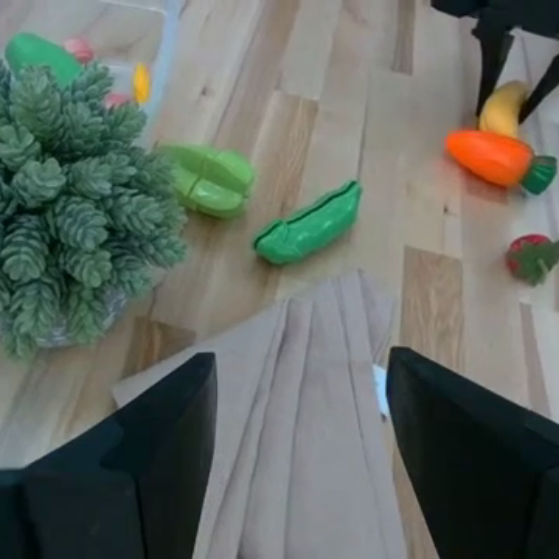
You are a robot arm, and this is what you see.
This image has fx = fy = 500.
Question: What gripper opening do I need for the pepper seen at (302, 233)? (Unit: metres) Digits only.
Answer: 0.029

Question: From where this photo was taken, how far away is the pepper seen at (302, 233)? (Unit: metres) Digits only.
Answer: 0.343

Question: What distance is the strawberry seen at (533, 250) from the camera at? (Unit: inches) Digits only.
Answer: 14.4

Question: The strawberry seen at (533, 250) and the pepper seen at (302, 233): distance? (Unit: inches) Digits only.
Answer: 6.8

